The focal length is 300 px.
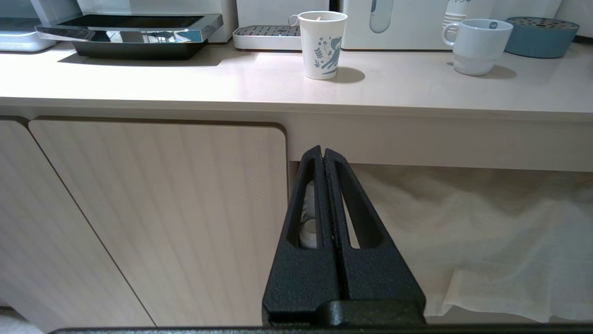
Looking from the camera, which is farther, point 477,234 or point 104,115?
point 477,234

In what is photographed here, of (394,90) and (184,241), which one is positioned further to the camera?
(184,241)

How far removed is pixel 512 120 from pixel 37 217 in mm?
875

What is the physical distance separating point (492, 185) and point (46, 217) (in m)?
0.984

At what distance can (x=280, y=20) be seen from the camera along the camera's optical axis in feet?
2.108

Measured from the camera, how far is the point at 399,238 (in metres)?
0.714

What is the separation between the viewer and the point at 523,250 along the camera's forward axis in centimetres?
68.8

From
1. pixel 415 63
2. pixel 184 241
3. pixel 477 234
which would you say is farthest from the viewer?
pixel 477 234

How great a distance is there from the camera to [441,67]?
1.756 feet

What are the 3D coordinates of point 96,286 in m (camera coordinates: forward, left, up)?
(0.774, 0.523, -0.306)

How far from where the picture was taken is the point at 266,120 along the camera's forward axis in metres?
0.445

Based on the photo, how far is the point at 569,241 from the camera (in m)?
0.682

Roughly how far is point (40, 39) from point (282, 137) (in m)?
0.557

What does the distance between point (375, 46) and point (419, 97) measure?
0.212 meters

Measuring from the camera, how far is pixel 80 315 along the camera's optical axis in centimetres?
89.7

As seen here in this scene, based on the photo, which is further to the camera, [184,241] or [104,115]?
[184,241]

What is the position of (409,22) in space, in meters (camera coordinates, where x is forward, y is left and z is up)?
(0.570, -0.211, 0.276)

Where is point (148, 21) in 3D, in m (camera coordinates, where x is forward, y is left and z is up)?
(0.580, 0.289, 0.284)

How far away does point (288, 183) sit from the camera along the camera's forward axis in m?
0.514

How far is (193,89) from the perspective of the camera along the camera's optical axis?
46.0 cm

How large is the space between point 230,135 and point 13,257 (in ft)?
2.337

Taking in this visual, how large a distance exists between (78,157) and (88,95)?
11.9 centimetres

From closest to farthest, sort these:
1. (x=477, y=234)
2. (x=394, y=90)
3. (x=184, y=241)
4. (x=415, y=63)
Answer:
(x=394, y=90) < (x=415, y=63) < (x=184, y=241) < (x=477, y=234)
